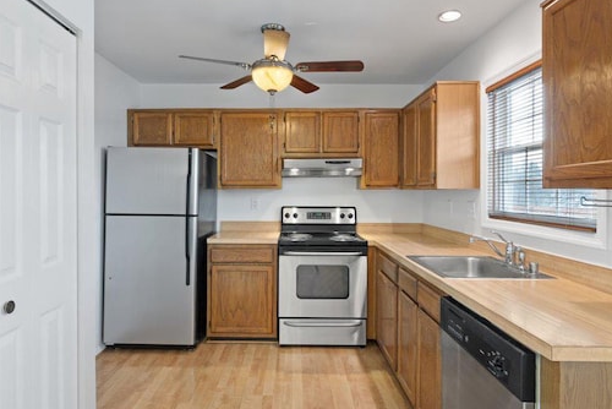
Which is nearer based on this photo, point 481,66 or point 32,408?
point 32,408

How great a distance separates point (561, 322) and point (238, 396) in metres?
2.04

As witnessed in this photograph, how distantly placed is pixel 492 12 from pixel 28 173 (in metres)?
2.72

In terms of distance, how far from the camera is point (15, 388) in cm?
143

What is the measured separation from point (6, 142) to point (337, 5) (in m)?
1.93

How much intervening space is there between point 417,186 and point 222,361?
7.12 ft

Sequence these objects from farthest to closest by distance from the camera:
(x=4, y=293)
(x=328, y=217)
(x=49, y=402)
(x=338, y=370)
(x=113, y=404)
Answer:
(x=328, y=217) → (x=338, y=370) → (x=113, y=404) → (x=49, y=402) → (x=4, y=293)

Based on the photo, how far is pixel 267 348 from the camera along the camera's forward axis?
11.6 feet

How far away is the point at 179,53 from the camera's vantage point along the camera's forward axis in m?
3.23

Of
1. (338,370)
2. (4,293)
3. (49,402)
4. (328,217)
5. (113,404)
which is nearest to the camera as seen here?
(4,293)

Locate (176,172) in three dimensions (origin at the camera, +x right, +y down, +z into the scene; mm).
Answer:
(-1101, -277, 3360)

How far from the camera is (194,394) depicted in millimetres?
2714

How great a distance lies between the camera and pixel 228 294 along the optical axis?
3.62 metres

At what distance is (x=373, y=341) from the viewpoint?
373 centimetres

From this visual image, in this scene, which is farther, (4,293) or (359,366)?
(359,366)

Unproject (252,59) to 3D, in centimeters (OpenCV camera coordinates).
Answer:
(-46, -125, 341)

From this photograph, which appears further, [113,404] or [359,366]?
[359,366]

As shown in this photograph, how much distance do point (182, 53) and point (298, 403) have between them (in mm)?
2772

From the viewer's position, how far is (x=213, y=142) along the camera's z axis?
13.0 ft

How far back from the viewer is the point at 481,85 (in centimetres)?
296

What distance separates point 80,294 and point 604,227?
2.41 metres

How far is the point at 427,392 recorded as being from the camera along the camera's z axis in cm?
226

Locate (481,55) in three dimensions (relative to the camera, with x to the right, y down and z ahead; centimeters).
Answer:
(127, -108, 298)
